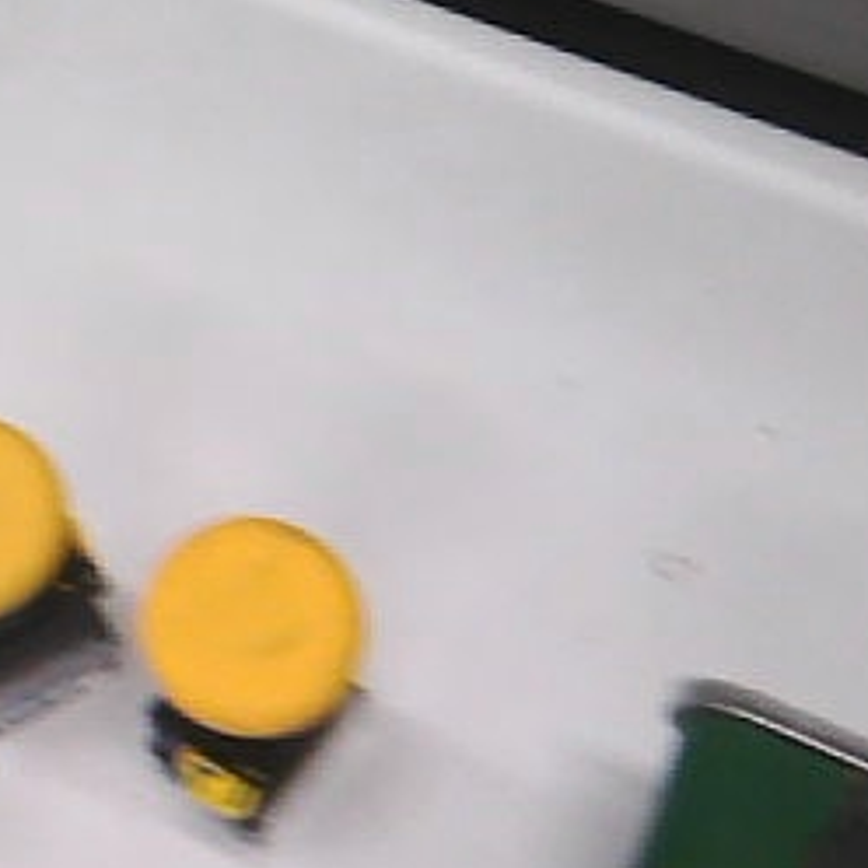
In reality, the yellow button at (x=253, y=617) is 0.037m wide.
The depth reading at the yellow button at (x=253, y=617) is 0.285m.
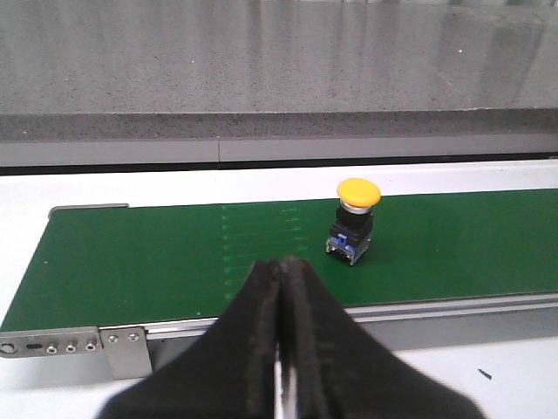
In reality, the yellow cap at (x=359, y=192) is 0.035m wide.
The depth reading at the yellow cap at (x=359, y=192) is 0.359m.
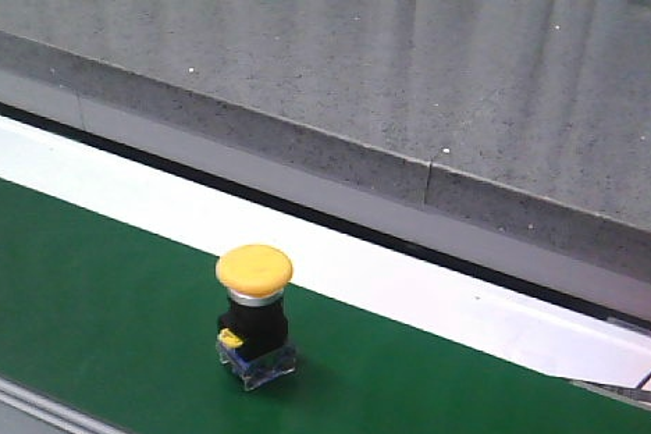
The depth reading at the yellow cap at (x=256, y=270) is 0.341m.
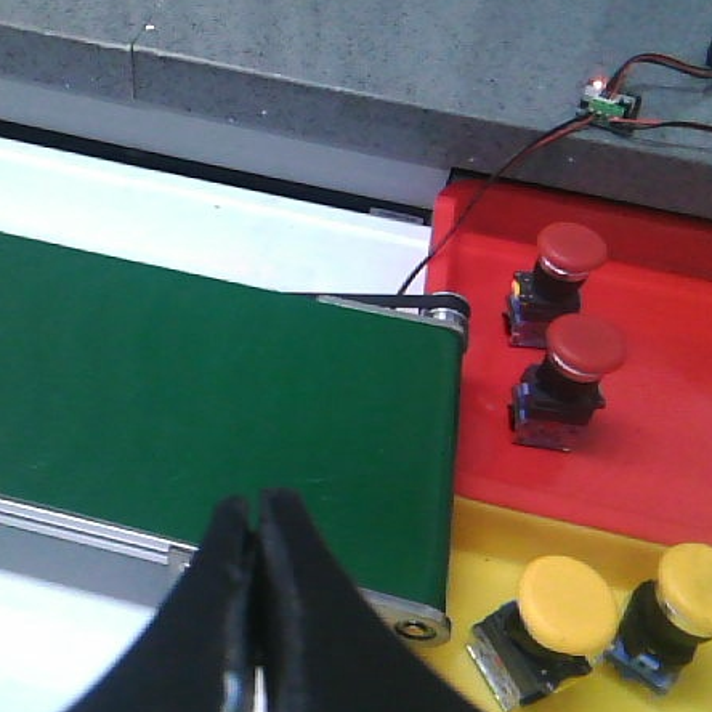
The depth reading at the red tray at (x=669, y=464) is 0.433m.
